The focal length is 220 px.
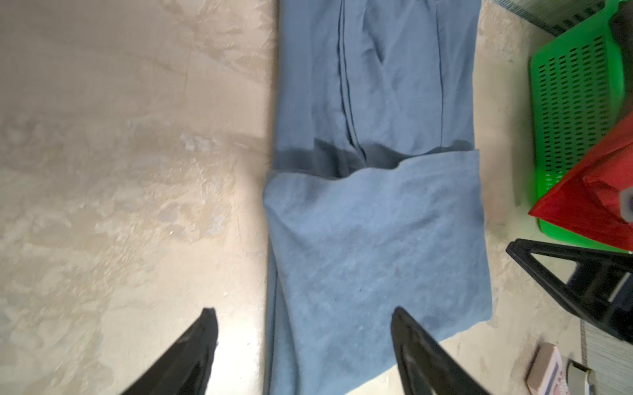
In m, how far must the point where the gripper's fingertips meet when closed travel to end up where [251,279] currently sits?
0.101

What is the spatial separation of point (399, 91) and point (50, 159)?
30.2cm

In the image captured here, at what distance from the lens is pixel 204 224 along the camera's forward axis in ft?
0.565

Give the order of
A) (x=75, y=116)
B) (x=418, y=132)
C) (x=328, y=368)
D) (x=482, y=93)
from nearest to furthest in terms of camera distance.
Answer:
(x=75, y=116), (x=328, y=368), (x=418, y=132), (x=482, y=93)

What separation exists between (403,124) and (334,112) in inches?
3.34

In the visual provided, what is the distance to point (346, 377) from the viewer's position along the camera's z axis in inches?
7.53

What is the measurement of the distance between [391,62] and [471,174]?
17.5 cm

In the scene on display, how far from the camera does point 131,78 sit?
0.513ft

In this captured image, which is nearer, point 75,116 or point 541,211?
point 75,116

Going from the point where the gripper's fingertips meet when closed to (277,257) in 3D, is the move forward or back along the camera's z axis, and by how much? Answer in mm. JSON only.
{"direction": "forward", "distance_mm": 86}

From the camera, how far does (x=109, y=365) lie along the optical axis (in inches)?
5.77

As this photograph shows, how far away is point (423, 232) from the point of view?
0.829 feet

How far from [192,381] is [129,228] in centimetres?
11.8

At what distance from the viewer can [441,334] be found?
0.245 m

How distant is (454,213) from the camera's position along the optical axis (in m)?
0.279

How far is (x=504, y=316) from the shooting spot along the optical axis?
1.115 ft

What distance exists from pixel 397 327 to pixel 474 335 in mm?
324

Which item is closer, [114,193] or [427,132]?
[114,193]

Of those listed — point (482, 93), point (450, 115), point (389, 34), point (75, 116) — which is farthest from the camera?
point (482, 93)

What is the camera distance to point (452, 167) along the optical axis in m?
0.279

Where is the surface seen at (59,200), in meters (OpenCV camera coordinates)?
(-0.155, 0.006, 0.139)

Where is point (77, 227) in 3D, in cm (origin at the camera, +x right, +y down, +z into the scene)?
(-14.7, 2.2, 14.2)

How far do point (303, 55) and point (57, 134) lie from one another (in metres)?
0.189

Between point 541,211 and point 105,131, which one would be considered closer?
point 105,131

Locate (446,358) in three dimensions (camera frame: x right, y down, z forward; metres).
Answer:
(0.042, 0.046, 0.065)

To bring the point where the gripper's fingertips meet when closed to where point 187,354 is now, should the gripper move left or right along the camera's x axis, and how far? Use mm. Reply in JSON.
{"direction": "left", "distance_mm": 37}

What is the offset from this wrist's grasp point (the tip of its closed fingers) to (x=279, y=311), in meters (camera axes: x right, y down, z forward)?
(-0.020, 0.043, 0.089)
